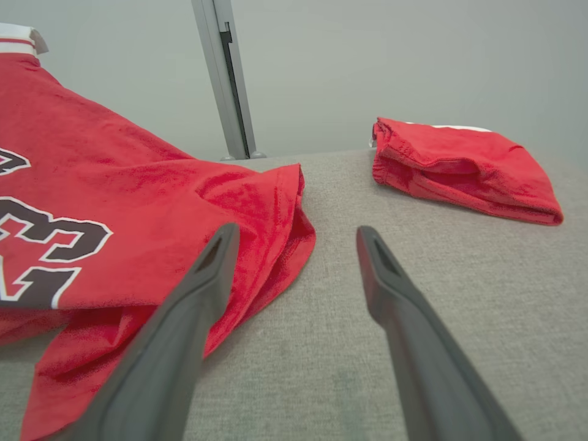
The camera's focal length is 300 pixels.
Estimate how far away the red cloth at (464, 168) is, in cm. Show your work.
Real size ≈ 14.0 cm
Opposite edges: (376, 152), (550, 184)
Apparent size = √((550 - 376)² + (184 - 152)²) = 177 px
Distance = focal length × real size / apparent size = 300 × 14.0 / 177 = 23.7 cm
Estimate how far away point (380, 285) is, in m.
0.083
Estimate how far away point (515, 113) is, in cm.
62.0
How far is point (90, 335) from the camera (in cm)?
15.4
